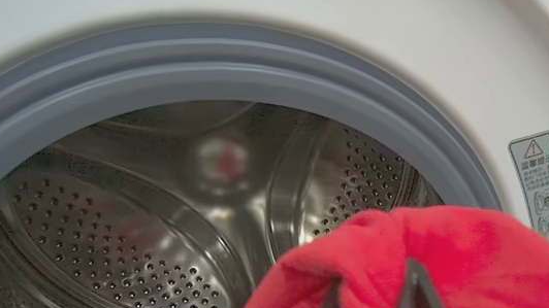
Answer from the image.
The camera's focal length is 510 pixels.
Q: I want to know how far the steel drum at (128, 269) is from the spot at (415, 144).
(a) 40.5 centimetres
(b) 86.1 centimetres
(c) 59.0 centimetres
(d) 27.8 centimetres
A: (a)
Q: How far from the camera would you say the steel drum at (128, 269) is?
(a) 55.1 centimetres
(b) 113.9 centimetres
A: (a)
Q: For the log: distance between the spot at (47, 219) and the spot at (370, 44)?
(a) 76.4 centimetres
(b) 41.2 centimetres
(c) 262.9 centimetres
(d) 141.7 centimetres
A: (b)
